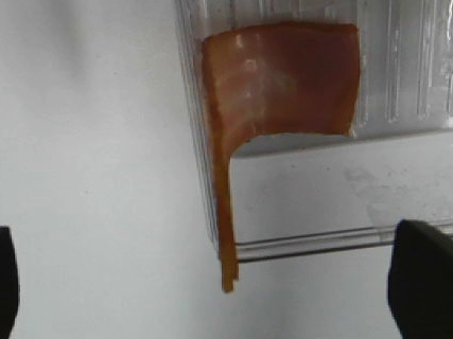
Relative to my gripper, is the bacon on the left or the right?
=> right
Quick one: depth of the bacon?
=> 0.18 metres
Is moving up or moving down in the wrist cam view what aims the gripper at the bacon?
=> up
